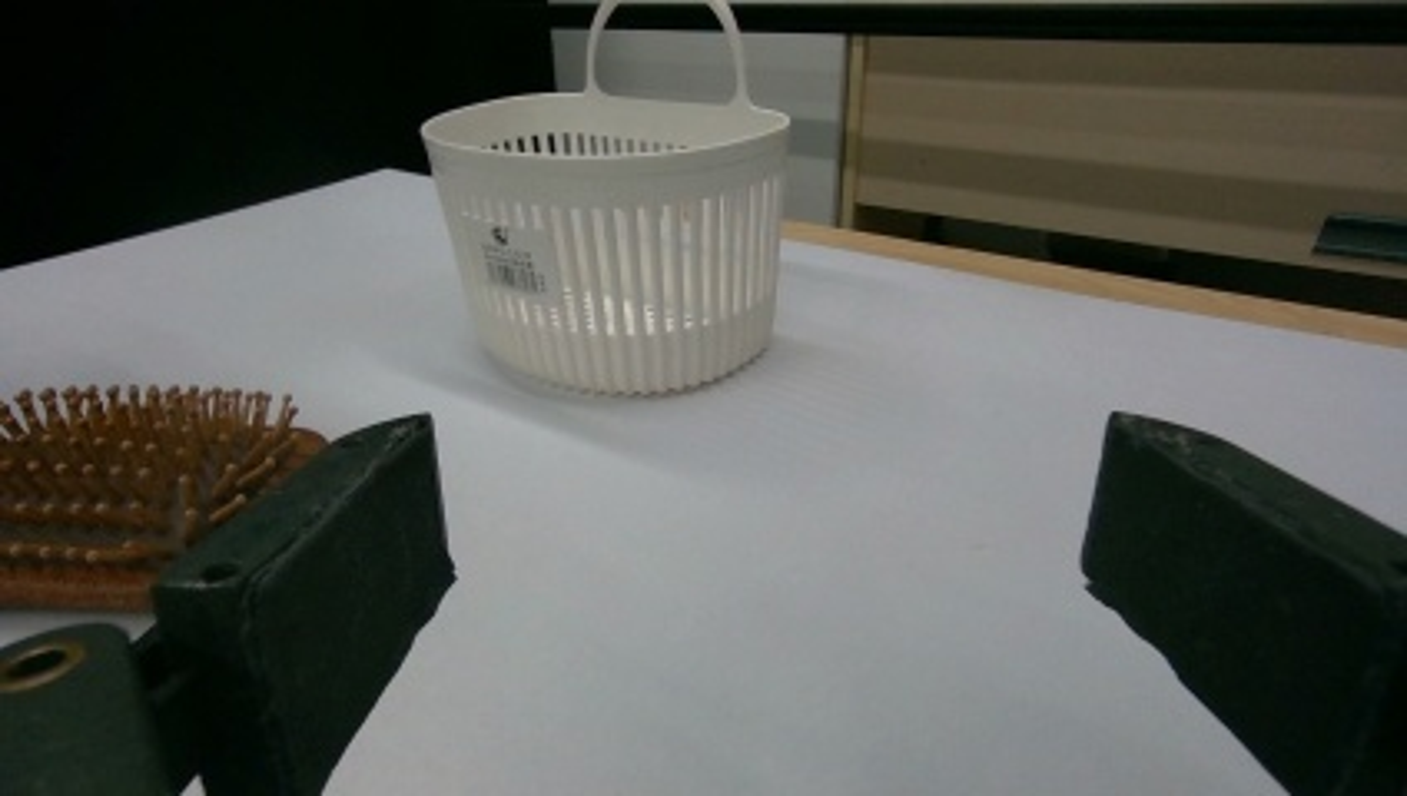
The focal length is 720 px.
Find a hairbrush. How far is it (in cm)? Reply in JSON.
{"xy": [134, 465], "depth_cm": 22.3}
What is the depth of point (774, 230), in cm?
29.9
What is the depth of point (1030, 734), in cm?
16.9
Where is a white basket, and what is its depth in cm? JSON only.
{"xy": [612, 190], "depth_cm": 25.2}
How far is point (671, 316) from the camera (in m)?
0.284
